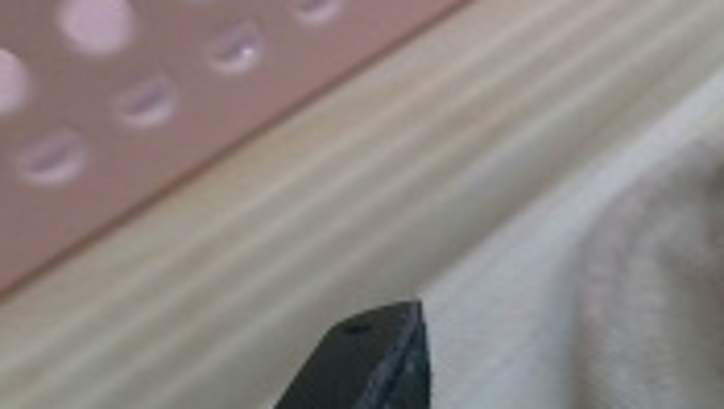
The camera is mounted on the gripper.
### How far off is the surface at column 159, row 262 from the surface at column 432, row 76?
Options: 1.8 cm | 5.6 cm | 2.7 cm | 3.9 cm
5.6 cm

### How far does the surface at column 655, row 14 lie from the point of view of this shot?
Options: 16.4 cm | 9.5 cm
16.4 cm

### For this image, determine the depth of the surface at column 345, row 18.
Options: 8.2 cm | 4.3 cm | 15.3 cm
15.3 cm

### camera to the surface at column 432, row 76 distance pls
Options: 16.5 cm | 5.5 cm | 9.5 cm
16.5 cm

